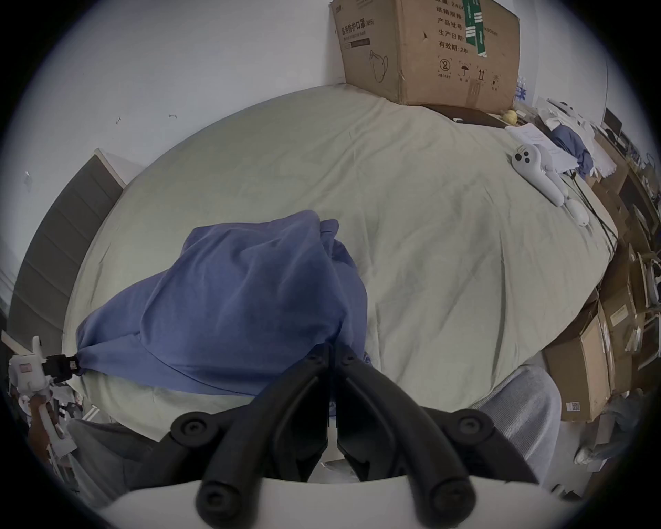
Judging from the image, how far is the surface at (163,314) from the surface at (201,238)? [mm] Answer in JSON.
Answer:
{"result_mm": 89}
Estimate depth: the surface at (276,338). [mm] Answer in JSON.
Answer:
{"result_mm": 124}
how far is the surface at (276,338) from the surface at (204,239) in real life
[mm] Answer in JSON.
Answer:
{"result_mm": 127}
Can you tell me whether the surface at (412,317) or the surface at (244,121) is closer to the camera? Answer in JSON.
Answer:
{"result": "surface at (412,317)"}
